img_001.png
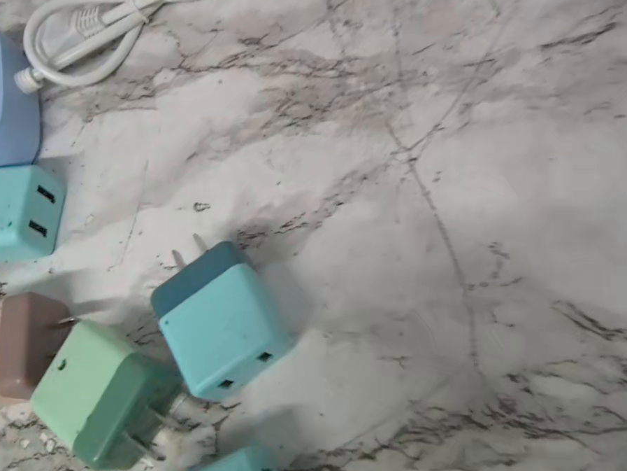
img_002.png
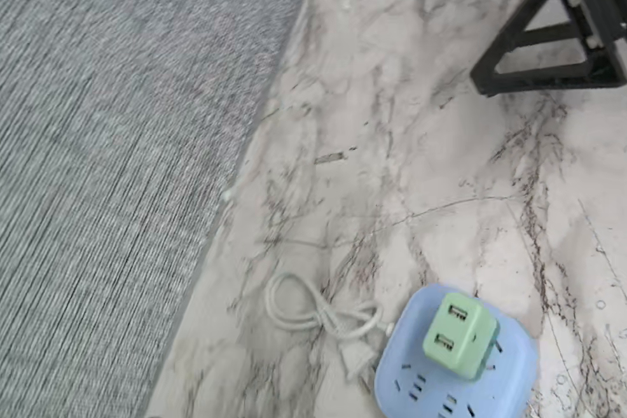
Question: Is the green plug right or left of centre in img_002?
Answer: right

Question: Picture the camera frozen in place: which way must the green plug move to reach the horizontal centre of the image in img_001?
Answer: right

